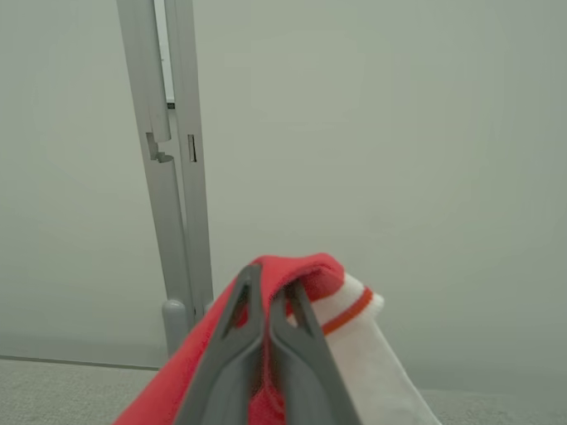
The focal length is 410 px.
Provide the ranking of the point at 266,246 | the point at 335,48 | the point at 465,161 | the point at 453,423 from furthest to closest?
the point at 266,246, the point at 465,161, the point at 335,48, the point at 453,423

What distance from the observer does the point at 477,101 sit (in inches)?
18.46

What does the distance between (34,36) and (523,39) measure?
0.53 meters

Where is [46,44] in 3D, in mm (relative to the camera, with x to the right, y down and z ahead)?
(-272, -193, 458)

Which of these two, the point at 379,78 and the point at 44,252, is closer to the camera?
the point at 379,78

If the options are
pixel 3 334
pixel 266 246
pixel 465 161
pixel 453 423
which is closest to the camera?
pixel 453 423

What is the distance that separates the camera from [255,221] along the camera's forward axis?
546 millimetres

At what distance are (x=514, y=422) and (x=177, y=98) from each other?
460mm

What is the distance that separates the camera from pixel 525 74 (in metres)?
0.46

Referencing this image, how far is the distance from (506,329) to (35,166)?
692 millimetres

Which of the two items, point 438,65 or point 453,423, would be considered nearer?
point 453,423

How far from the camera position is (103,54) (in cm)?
46.2

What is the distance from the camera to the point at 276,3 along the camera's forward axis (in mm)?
436

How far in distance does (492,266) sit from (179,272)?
43.0 centimetres

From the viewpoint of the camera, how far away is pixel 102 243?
1.868ft

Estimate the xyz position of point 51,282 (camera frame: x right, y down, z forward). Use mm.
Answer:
(-362, 109, 605)

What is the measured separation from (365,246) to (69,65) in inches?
16.83

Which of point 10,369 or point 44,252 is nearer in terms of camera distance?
point 10,369

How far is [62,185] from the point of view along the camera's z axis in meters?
0.53

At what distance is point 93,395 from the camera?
0.32 metres

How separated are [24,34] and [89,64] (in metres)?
0.08

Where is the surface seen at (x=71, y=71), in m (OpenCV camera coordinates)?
(-0.248, -0.165, 0.471)

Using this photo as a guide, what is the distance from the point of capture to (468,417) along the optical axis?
1.069ft
